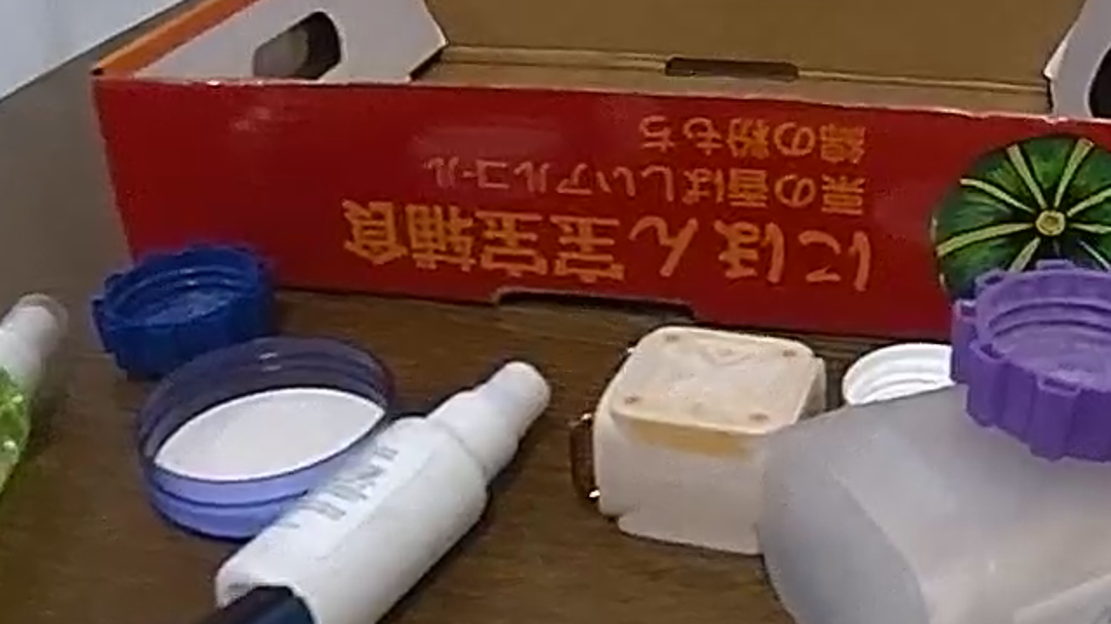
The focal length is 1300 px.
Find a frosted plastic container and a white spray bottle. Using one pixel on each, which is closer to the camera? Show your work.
Frosted plastic container: pixel (1002, 570), depth: about 21.4 cm
White spray bottle: pixel (393, 510), depth: about 25.2 cm
Compare the depths: 21.4 < 25.2
Closer: frosted plastic container
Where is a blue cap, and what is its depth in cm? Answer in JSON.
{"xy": [185, 305], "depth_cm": 35.8}
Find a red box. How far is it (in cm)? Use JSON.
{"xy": [654, 188], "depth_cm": 34.7}
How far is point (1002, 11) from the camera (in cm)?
53.1
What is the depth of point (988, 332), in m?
0.238
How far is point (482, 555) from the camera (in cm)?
27.8
